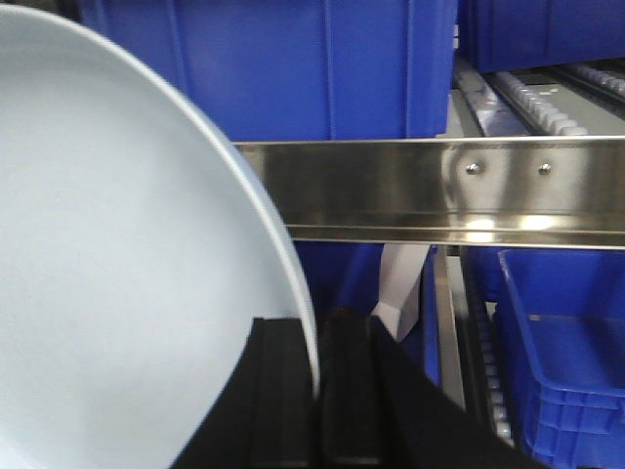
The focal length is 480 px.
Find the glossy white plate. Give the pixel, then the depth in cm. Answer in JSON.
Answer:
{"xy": [127, 275], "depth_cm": 14.4}

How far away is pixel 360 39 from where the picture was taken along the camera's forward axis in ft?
1.31

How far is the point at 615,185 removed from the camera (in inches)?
15.29

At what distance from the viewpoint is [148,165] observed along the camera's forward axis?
12.9cm

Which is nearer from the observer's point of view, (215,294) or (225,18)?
(215,294)

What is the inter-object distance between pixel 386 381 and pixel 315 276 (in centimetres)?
99.1

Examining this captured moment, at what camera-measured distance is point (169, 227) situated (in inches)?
5.28

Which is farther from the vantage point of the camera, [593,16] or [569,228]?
[593,16]

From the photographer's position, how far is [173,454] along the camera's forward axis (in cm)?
14.4

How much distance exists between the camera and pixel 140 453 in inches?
5.85

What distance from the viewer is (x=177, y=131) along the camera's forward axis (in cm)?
12.2

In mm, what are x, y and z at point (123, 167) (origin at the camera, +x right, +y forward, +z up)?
(-51, 132, 14)

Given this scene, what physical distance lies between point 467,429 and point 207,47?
40.6 centimetres

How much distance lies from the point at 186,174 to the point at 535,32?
1.16m

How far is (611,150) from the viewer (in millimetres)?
378

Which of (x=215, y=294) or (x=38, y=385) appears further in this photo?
(x=38, y=385)

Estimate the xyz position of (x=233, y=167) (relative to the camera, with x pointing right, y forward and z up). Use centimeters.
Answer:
(-1.7, 10.6, 1.1)

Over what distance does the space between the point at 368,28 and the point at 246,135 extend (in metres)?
0.14
